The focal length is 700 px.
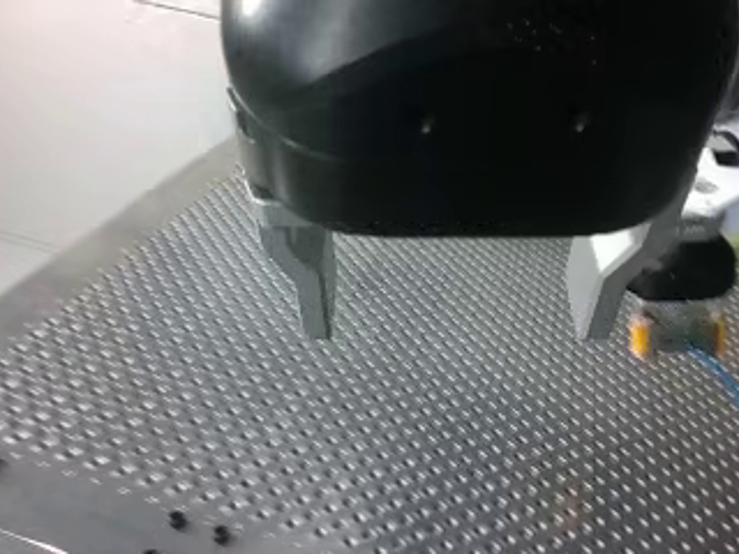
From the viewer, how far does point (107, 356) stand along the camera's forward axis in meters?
0.577

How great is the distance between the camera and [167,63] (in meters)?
1.558

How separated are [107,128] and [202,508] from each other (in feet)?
4.672

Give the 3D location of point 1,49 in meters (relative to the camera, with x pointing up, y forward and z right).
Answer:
(0.521, 1.672, -0.844)

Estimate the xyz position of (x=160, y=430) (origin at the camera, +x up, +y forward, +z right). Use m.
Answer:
(-0.112, 0.515, -0.151)

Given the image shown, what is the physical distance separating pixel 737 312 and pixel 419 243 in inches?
14.33

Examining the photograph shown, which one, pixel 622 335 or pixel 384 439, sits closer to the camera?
pixel 384 439

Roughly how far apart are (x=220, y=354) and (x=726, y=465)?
42.5 centimetres

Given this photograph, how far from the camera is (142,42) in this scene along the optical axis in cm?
155.2

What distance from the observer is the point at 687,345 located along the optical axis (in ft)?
1.620

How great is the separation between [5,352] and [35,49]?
1305mm

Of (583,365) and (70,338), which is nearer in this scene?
(70,338)

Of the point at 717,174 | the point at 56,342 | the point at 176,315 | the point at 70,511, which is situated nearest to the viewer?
the point at 717,174

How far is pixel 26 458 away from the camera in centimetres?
47.9

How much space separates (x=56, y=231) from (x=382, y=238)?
4.550ft

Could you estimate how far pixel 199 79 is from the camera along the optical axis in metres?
1.552

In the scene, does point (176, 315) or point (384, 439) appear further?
point (176, 315)

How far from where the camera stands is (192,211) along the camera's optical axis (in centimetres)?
80.4

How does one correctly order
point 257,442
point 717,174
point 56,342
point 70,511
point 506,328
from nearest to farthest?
1. point 717,174
2. point 70,511
3. point 257,442
4. point 56,342
5. point 506,328

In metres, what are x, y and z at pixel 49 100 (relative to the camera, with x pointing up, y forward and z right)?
(0.414, 1.704, -0.750)

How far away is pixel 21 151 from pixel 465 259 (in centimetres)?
143.4

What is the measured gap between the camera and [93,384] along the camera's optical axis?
21.55 inches

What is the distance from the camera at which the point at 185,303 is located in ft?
2.142
